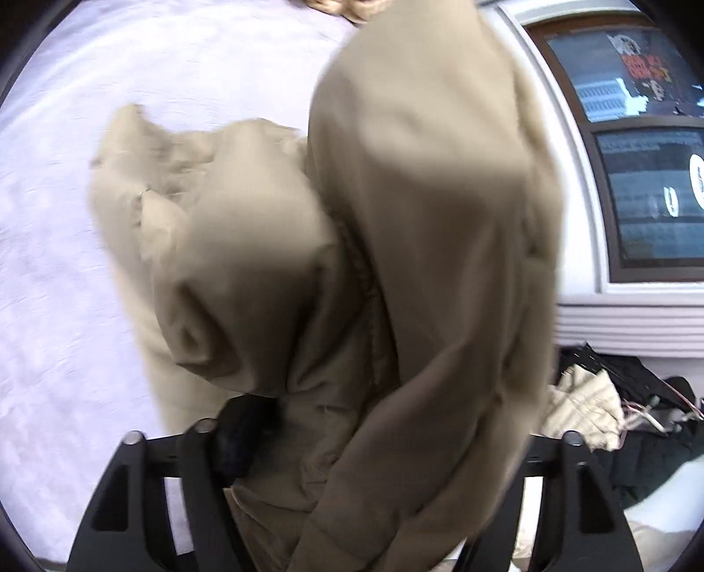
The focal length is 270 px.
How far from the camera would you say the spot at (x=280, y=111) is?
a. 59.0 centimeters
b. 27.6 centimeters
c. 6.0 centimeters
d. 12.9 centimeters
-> b. 27.6 centimeters
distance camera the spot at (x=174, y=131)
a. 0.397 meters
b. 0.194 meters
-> b. 0.194 meters
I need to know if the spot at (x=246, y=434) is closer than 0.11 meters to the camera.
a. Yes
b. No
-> a. Yes
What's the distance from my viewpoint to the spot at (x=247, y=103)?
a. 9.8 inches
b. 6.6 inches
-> a. 9.8 inches
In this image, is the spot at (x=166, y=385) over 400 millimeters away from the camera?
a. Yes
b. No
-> b. No
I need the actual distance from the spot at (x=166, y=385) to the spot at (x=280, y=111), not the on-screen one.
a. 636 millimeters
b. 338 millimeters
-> b. 338 millimeters
